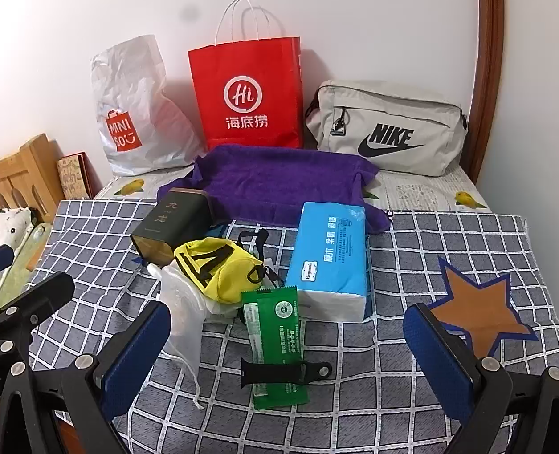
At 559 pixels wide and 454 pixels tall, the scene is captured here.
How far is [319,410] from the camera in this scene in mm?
223

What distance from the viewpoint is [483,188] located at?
2.080ft

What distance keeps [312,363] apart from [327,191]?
0.33m

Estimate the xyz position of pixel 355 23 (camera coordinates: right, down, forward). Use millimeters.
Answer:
(178, -488, 505)

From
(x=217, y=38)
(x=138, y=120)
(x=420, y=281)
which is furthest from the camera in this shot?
(x=217, y=38)

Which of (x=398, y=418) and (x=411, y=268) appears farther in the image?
(x=411, y=268)

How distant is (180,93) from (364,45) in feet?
1.64

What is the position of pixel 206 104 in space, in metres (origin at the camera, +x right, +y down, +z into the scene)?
(-0.167, -0.278, 0.565)

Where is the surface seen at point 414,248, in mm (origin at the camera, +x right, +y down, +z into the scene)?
(201, 32, 375)

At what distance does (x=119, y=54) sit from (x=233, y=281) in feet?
1.67

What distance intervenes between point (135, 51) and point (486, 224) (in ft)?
2.45

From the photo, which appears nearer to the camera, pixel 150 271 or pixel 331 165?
pixel 150 271

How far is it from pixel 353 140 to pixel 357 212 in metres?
0.24

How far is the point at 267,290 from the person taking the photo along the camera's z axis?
0.26m

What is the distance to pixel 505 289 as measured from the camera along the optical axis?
29.2 cm

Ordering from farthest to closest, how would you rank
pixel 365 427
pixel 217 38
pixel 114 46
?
pixel 217 38 > pixel 114 46 > pixel 365 427

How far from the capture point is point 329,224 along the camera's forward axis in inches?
13.60

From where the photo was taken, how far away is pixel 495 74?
0.46 m

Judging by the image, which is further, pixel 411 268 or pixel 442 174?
pixel 442 174

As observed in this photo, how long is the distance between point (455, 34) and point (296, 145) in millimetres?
534

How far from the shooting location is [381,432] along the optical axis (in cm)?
19.2

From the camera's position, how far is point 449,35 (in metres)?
0.47

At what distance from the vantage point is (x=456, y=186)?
50.8cm
